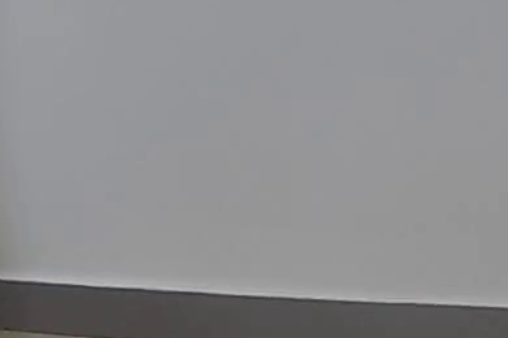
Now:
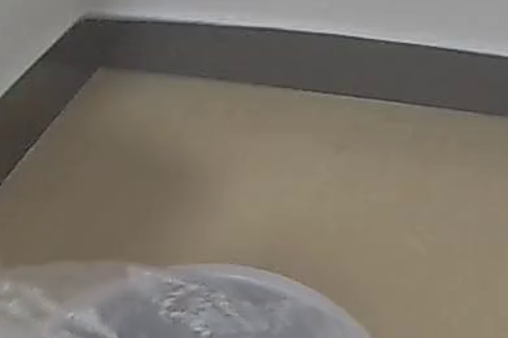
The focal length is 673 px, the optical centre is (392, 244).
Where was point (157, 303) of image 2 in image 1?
out of view
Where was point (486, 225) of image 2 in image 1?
out of view
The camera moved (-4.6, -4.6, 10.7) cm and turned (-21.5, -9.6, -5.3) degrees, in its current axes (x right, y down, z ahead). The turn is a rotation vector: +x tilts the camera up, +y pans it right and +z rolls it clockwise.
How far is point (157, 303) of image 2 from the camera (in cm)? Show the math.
In image 1: out of view, so can't triangulate
Estimated depth ≈ 37.0 cm
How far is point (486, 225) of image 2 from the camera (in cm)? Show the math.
In image 1: out of view, so can't triangulate
Estimated depth ≈ 75.3 cm
